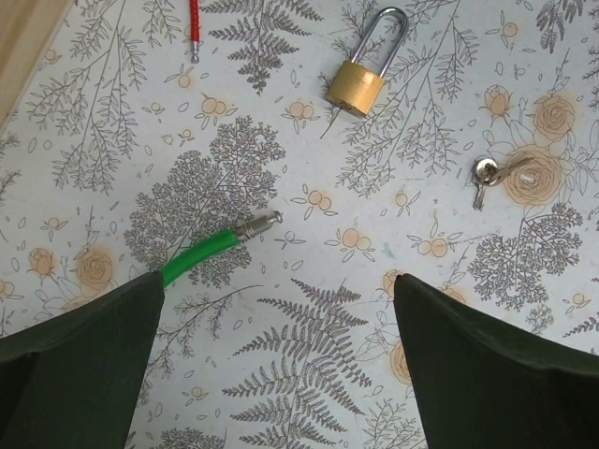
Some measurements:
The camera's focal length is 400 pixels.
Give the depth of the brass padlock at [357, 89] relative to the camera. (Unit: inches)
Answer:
approx. 10.2 in
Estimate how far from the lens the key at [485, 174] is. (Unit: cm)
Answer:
approx. 27.4 cm
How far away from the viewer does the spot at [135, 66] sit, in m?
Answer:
approx. 0.272 m
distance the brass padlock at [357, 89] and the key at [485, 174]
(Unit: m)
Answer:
approx. 0.104 m
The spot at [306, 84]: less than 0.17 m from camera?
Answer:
no
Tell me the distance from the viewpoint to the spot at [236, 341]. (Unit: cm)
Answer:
approx. 28.3 cm
